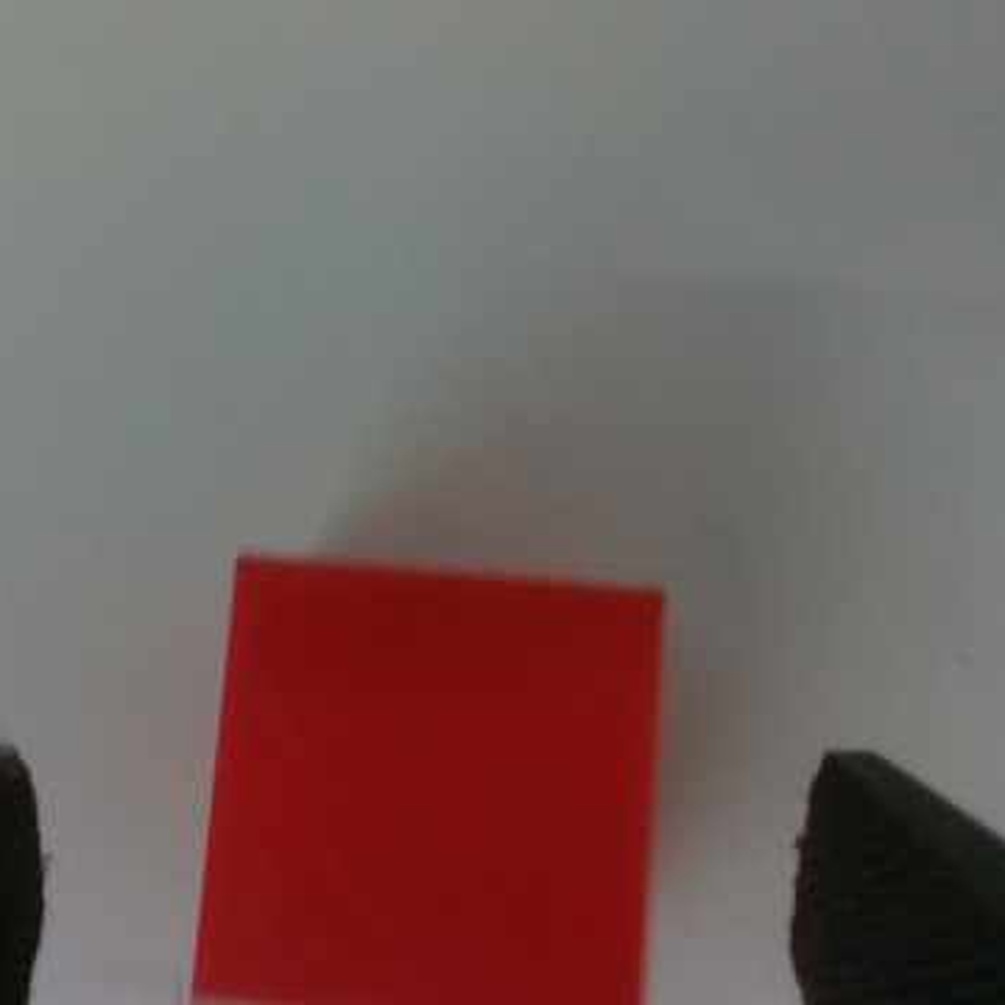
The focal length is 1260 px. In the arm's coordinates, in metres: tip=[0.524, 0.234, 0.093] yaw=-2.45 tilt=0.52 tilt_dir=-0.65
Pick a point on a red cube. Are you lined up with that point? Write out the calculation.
Red cube: at (434, 777)
Where the gripper would land: (435, 814)
Error right in the picture ≈ 0.000 m
Error up in the picture ≈ 0.004 m
Picture right, in the arm's axes = (cos(yaw), sin(yaw)) = (cos(-2.45), sin(-2.45)) = (-0.770, -0.638)
Picture up, in the arm's axes = (-sin(yaw), cos(yaw)) = (0.638, -0.770)
Move = error right × picture right + error up × picture up = 0.000 × (-0.770, -0.638) + 0.004 × (0.638, -0.770) = (0.003, -0.003) m
New position = tip + move = (0.524, 0.234) + (0.003, -0.003) = (0.527, 0.231) m
Distance to move = √(0.003² + (-0.003)²) = 0.004 m
Lined up (within 0.02 m)? 0.004 < 0.02, so yes
